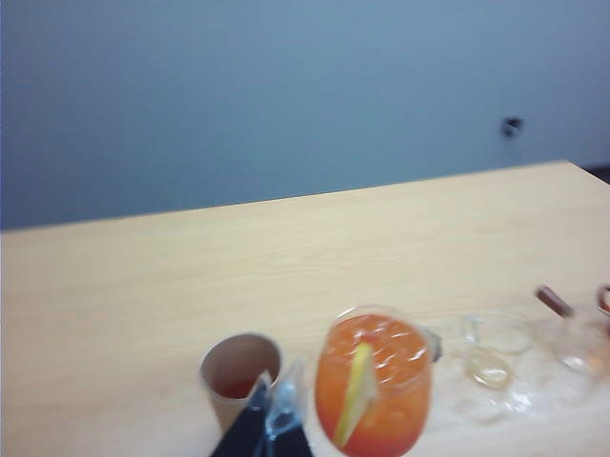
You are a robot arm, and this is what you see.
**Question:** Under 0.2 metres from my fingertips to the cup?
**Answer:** no

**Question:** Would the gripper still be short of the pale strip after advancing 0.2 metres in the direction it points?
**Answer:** no

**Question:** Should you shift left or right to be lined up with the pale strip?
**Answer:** That's right.

